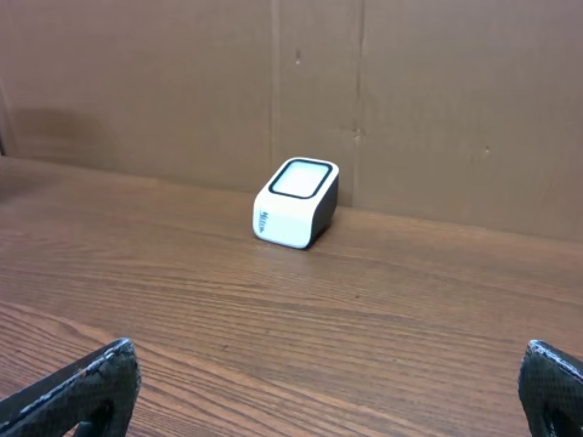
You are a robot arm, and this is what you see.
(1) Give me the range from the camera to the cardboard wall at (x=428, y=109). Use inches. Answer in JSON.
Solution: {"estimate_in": 21.7}
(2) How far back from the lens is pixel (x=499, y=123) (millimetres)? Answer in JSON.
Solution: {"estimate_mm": 517}
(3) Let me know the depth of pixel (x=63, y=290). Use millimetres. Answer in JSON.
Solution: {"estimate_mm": 456}
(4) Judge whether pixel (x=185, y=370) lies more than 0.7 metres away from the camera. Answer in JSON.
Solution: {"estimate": false}
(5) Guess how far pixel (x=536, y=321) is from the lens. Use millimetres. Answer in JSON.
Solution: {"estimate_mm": 382}
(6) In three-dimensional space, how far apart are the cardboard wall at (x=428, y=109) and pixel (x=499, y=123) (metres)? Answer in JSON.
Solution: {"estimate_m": 0.100}
